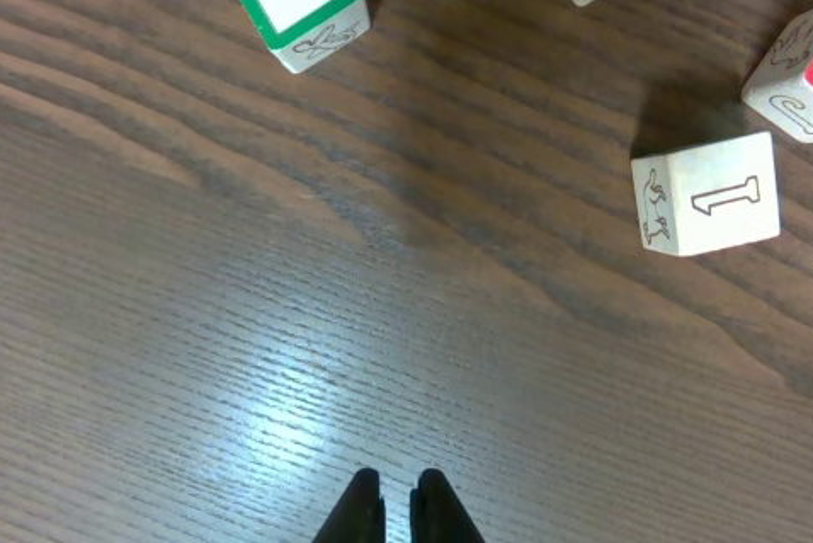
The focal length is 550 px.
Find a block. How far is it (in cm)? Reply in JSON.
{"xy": [704, 186], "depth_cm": 15.5}
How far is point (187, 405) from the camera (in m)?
0.206
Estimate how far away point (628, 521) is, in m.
0.211
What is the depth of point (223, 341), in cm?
20.0
